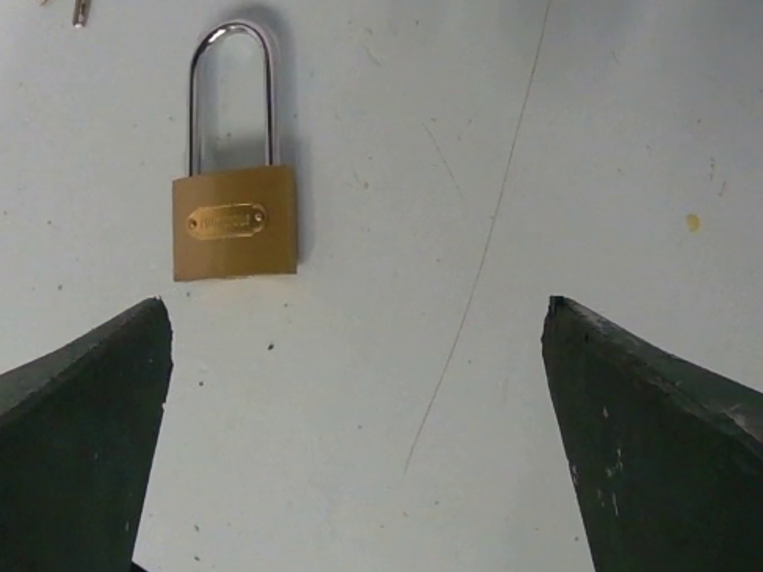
Input: Is the gripper more to the left than the brass padlock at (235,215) is?
[1] Yes
[2] No
Output: [2]
Input: The brass padlock — how far ahead of the fingertips along the approach axis?
[1] 59.0 cm
[2] 32.7 cm
[3] 18.1 cm
[4] 10.0 cm
Output: [4]
